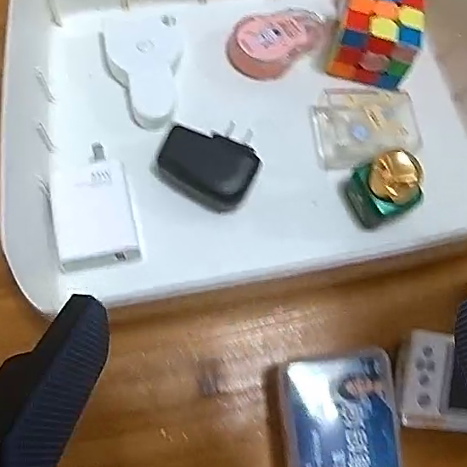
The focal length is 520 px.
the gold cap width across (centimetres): 3.1
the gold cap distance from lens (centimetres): 28.8
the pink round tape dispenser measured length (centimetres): 6.9
